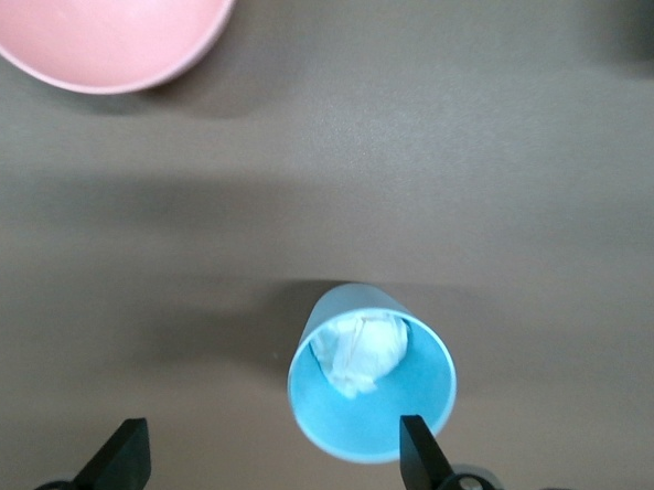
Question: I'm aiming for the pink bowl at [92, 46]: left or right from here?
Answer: left

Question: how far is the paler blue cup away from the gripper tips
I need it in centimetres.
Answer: 7.1 centimetres

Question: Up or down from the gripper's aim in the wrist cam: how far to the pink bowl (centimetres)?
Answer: up by 17.0 centimetres

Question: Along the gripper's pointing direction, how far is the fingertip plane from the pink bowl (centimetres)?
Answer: 8.5 centimetres

